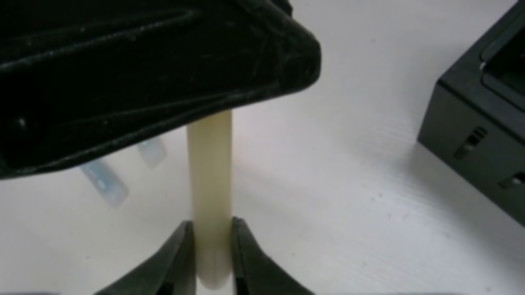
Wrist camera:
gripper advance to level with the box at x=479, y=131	0.06 metres
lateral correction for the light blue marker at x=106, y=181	left by 0.13 metres
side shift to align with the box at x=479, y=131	right by 0.14 metres
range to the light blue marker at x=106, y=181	0.42 metres
